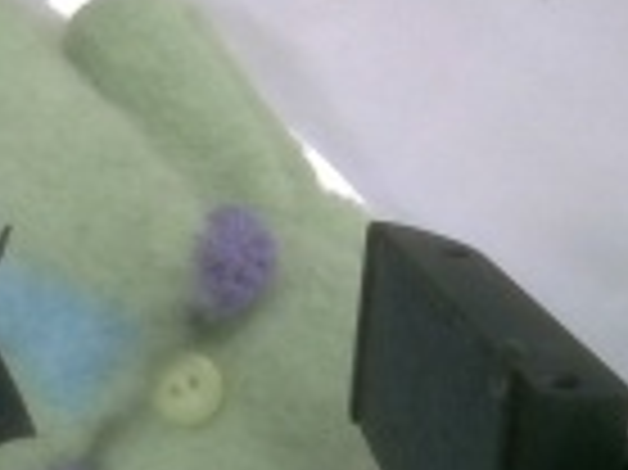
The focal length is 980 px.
I'm wondering how far the green mitten at x=79, y=300 is from the surface at x=97, y=345. Answer in a sentence.
The vector from the surface at x=97, y=345 to the green mitten at x=79, y=300 has a length of 0.7 cm.
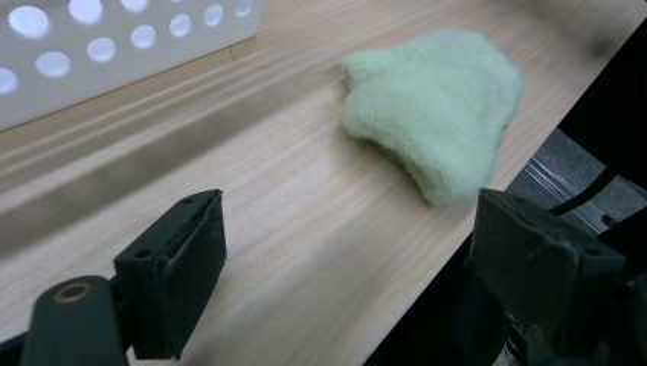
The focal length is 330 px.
I'm wondering how far the surface at x=292, y=327 is from the plain mitten at x=434, y=102. Answer in a sentence.
The vector from the plain mitten at x=434, y=102 to the surface at x=292, y=327 has a length of 9.9 cm.
